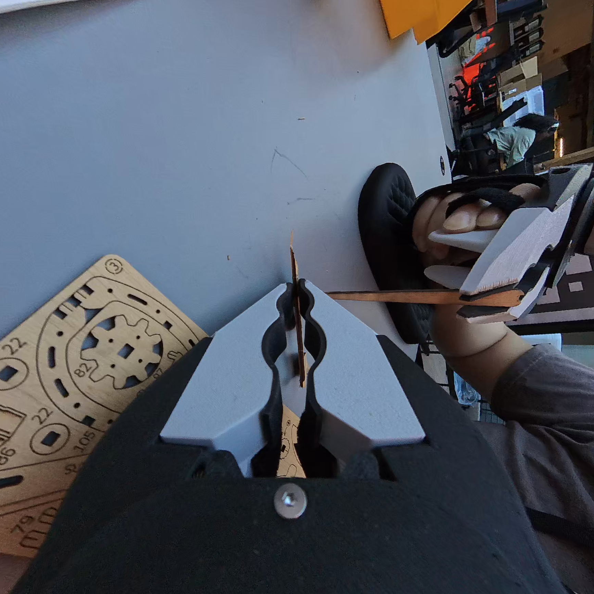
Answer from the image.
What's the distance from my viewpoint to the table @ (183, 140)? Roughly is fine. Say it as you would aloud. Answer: One hundred fifteen millimetres.
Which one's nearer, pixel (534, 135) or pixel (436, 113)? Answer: Pixel (436, 113).
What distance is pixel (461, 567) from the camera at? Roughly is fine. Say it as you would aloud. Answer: Forty millimetres.
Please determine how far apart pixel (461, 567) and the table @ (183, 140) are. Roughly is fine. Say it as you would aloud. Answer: One hundred forty-seven millimetres.
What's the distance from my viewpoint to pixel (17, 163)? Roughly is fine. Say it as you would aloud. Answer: Seventy-five millimetres.
